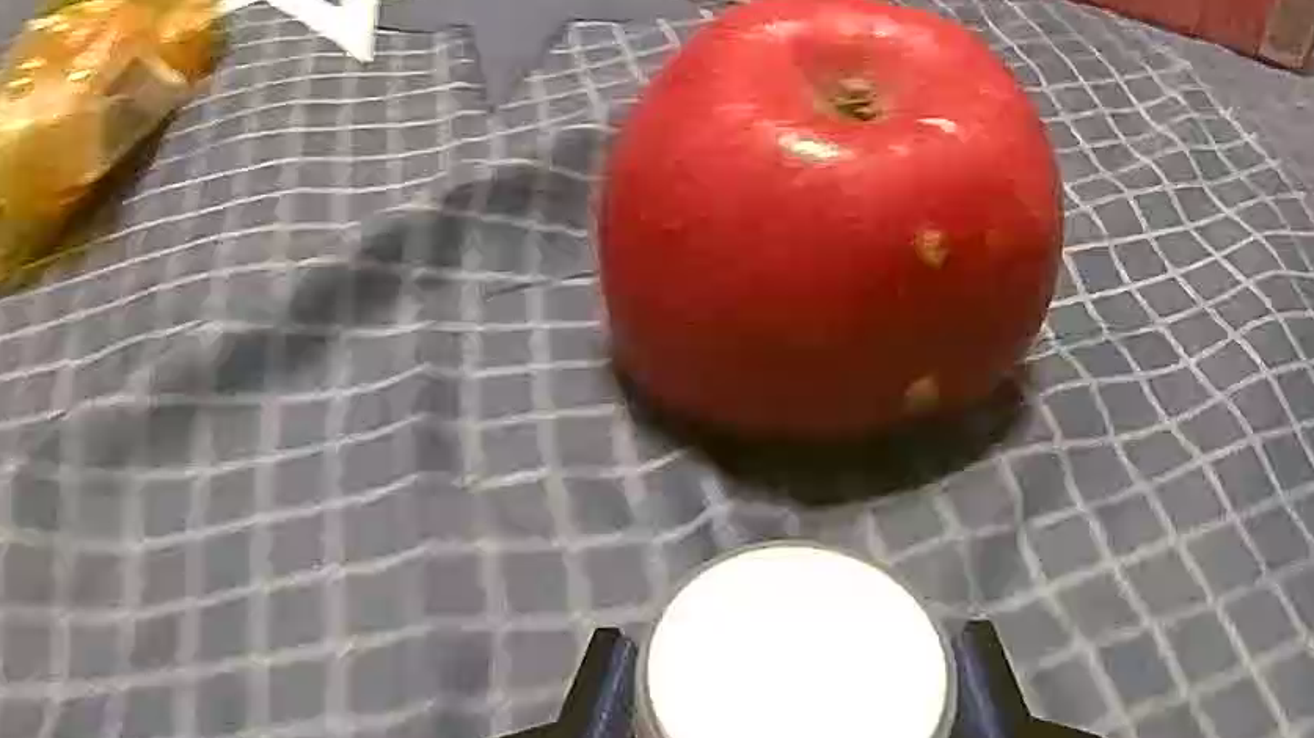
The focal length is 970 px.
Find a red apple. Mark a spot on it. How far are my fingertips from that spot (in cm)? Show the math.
Where the fingertips would meet: at (794, 688), depth ≈ 13.1 cm
Red apple: at (832, 212), depth ≈ 12.4 cm
Forward = object depth − fingertip depth = 12.4 − 13.1 = -0.7 cm
Right of the fingertips ≈ 0.5 cm
Down from the fingertips ≈ -6.4 cm
Straight-line distance = √(forward² + right² + down²) = √((-0.7)² + 0.5² + (-6.4)²) = 6.5 cm
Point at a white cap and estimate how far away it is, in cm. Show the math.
Location: (793, 699)
Opposite edges: (635, 674), (950, 733)
Size in pixels = √((950 − 635)² + (733 − 674)²) = 320 px
Actual size ≈ 3.7 cm
Distance from the camera = focal length × actual size ÷ size in pixels = 970 × 3.7 ÷ 320 = 11.2 cm
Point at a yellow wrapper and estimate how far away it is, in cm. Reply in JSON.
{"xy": [91, 115], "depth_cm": 16.3}
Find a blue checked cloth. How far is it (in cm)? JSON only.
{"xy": [5, 586], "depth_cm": 11.9}
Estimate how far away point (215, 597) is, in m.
0.124
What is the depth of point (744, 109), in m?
0.128
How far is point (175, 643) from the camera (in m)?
0.118
